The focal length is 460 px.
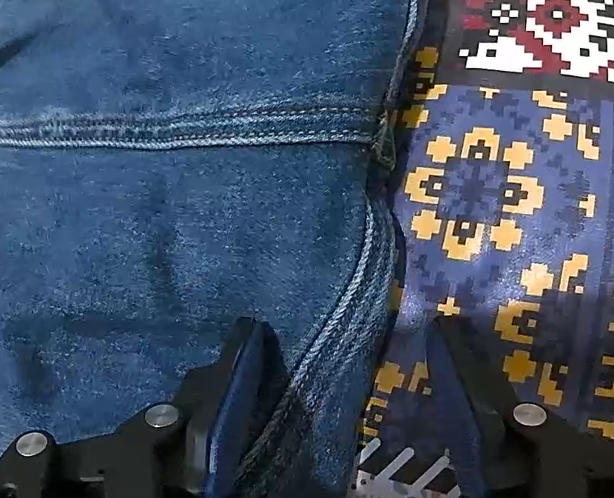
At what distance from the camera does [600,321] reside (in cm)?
10.4

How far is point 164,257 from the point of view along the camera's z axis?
0.13 meters

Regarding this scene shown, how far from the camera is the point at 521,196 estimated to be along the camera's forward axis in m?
0.12

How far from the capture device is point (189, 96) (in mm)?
132

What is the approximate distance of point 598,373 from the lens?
0.10m

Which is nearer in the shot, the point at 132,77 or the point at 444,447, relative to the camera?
the point at 444,447

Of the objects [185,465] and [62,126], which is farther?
[62,126]

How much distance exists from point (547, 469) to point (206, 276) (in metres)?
0.10

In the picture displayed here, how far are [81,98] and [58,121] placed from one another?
12mm

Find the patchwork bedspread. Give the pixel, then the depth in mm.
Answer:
(555,7), 130 mm

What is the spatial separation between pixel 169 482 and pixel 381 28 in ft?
0.41

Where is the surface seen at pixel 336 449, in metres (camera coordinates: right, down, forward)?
(0.007, 0.055, 0.116)

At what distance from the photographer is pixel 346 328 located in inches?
4.64

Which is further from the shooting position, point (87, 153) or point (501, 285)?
point (87, 153)

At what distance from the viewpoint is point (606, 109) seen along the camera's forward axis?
0.12 metres

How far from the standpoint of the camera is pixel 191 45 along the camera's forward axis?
0.14m

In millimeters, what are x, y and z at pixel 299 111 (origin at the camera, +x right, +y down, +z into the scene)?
(-2, -38, 121)

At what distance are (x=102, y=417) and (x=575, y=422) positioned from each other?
12.9cm

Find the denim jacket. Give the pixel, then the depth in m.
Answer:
[132,125], 0.136 m
